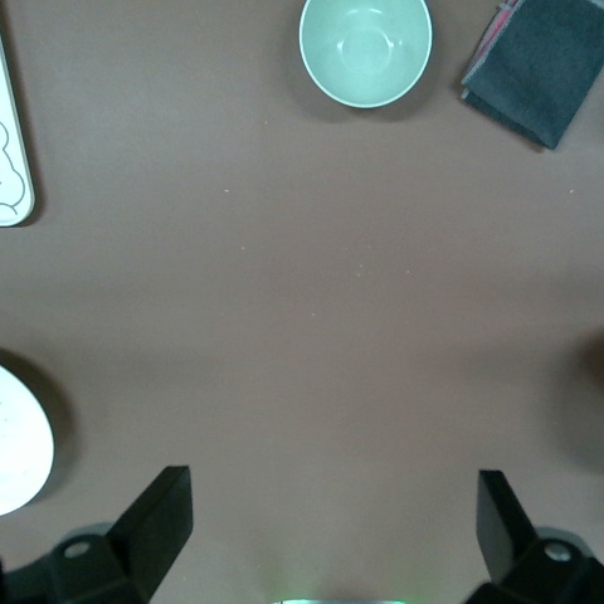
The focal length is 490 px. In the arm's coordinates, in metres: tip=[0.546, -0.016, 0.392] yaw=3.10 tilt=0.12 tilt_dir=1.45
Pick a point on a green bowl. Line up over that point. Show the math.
Green bowl: pixel (365, 49)
Where the gripper would land: (360, 278)
Error right in the picture ≈ 0.010 m
Error up in the picture ≈ 0.228 m
Picture right, in the arm's axes = (cos(yaw), sin(yaw)) = (cos(3.10), sin(3.10)) = (-0.999, 0.042)
Picture up, in the arm's axes = (-sin(yaw), cos(yaw)) = (-0.042, -0.999)
Move = error right × picture right + error up × picture up = 0.010 × (-0.999, 0.042) + 0.228 × (-0.042, -0.999) = (-0.020, -0.227) m
Goal = tip + move = (0.546, -0.016) + (-0.020, -0.227) = (0.526, -0.243) m
Length of the move = √((-0.020)² + (-0.227)²) = 0.228 m
Lined up to begin with (within 0.02 m)? 0.228 ≥ 0.02, so no
